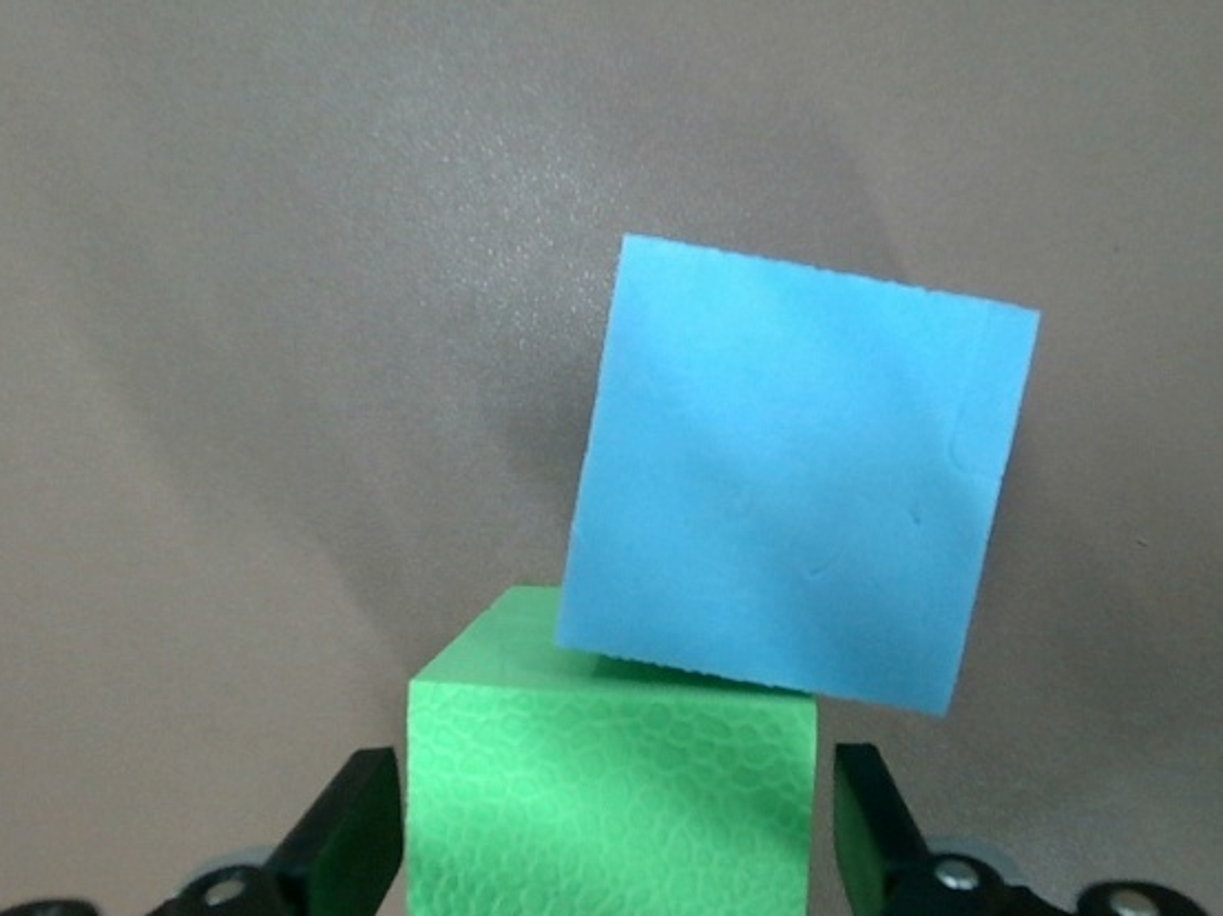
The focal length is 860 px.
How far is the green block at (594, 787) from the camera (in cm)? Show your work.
Physical span: about 5.9 cm
Edge pixels: (410, 787), (812, 787)
Apparent span = 812 - 410 = 402 px
Distance from the camera = focal length * physical span / apparent span = 860 * 5.9 / 402 = 12.6 cm
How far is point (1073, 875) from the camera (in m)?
0.181
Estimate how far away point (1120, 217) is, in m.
0.171
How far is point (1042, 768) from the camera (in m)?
0.180
